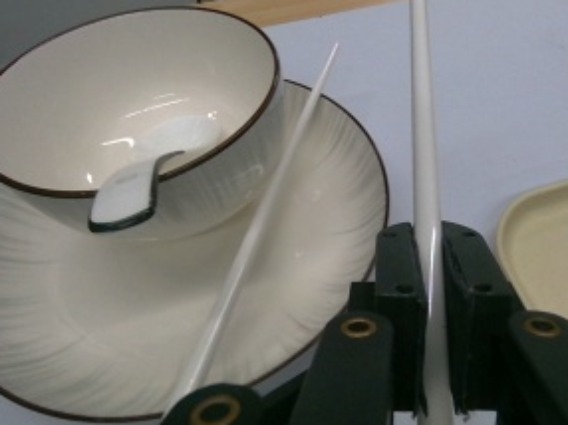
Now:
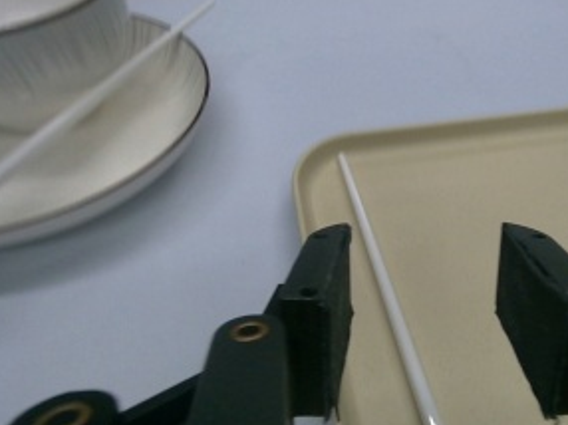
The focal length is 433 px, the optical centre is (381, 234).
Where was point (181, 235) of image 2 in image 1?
hidden
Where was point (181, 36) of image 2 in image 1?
[322, 95]
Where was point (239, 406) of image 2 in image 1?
on the gripper
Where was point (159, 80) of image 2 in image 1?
[301, 145]
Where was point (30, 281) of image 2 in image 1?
hidden
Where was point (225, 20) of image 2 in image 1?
[329, 54]
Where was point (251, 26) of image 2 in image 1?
[359, 58]
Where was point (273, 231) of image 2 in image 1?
hidden
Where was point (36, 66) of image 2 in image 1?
[229, 179]
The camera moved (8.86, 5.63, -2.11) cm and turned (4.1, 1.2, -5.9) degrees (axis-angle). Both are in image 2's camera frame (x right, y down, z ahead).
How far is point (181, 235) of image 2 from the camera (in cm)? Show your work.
Same point in image 1: hidden, so can't triangulate
Estimated depth ≈ 20.1 cm
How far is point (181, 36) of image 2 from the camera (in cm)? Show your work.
Same point in image 1: (322, 95)
Lens distortion: small
With the camera's turn undone = (322, 95) rotated by (-4.1, -1.2, 5.9) degrees = (327, 122)
Shift in x = 327 - 181 = 146 px
Pixels from centre = 327 - 381 = -54 px
Depth = (focal length × move right - pixels from centre × move ahead) / shift = (433 × 8.86 - (-54) × (-2.11)) / 146 = (3836.38 - 113.94) / 146 = 3722.44 / 146 = 25.5 cm
